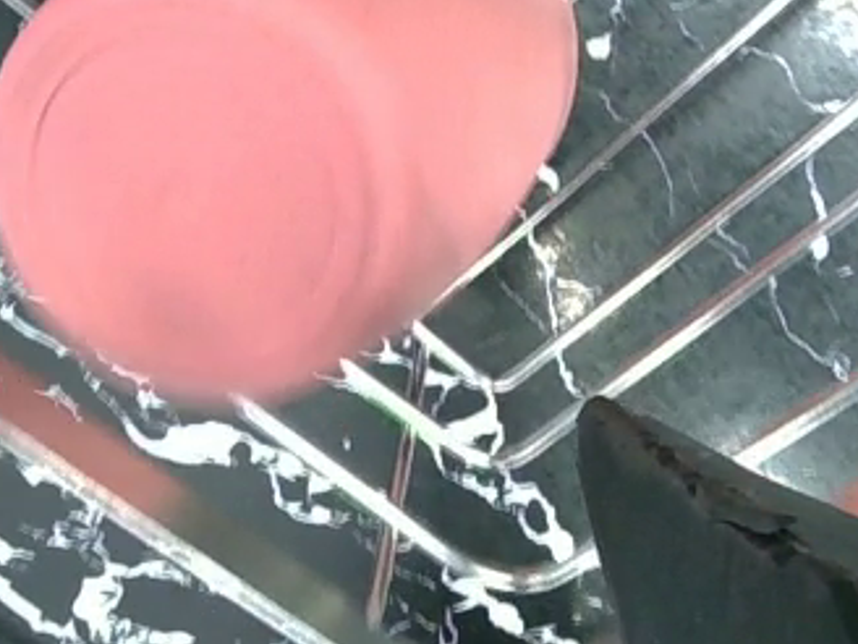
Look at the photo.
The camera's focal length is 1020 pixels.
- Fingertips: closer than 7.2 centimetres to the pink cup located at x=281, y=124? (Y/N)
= Y
